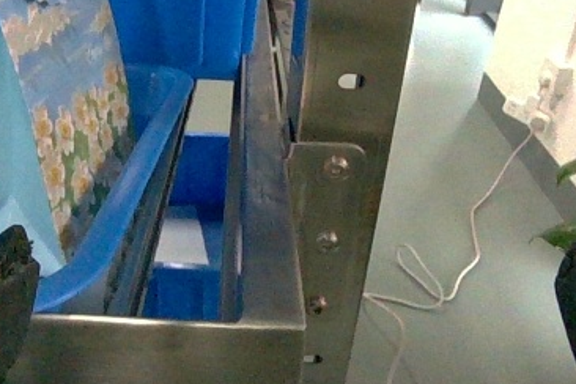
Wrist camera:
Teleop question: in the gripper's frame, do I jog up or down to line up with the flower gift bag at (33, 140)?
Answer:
down
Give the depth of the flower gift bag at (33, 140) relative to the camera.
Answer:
~9.1 inches
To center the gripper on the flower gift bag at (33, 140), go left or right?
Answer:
left
